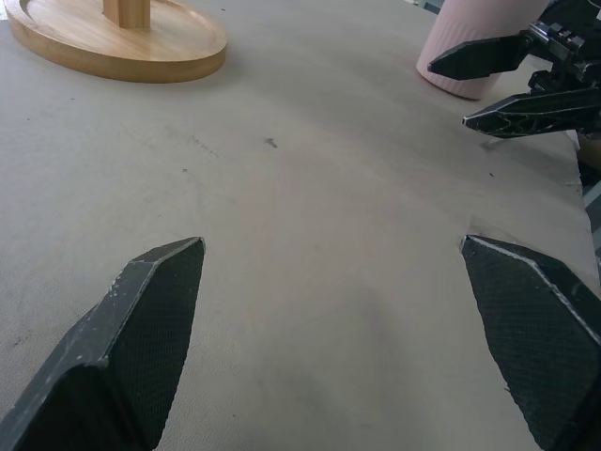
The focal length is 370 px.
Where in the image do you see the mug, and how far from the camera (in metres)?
(476, 19), 0.295 metres

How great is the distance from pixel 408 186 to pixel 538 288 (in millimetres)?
142

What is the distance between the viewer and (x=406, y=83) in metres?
0.33

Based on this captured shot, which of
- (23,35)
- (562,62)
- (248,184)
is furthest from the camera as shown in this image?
(562,62)

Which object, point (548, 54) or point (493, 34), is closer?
point (548, 54)

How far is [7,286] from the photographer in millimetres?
107

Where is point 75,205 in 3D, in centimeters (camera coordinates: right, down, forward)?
(-8.3, -0.8, 13.5)

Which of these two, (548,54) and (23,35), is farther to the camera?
(548,54)

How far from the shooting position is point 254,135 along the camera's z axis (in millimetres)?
203

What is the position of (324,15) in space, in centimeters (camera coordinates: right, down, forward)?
(2.6, -23.7, 41.4)

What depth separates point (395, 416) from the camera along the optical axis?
112 mm

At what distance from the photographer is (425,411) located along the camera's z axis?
11.6 cm

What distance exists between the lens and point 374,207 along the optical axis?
0.19m

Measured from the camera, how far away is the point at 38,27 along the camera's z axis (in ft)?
0.66

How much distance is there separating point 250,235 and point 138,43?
0.15m

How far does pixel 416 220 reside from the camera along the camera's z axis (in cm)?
18.8

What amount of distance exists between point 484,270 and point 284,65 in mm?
242
